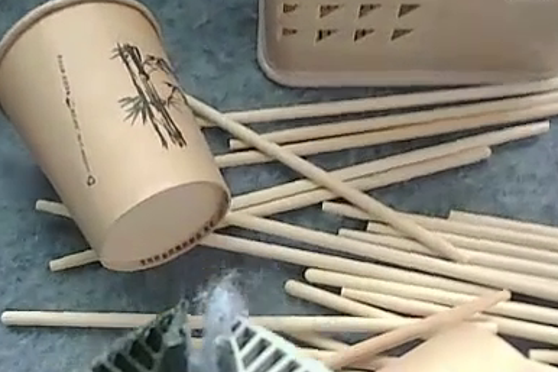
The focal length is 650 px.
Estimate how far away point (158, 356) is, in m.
0.117
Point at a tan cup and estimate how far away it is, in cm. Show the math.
Pixel: (83, 80)
Opposite edges: (40, 5), (194, 243)
Span in the image = sqrt((194 - 40)^2 + (243 - 5)^2) = 283 px
Real span: about 10.5 cm
Distance from the camera = focal length * real span / span in the image = 650 * 10.5 / 283 = 24.1 cm
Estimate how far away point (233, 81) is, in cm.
30.7
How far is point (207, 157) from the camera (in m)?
0.231
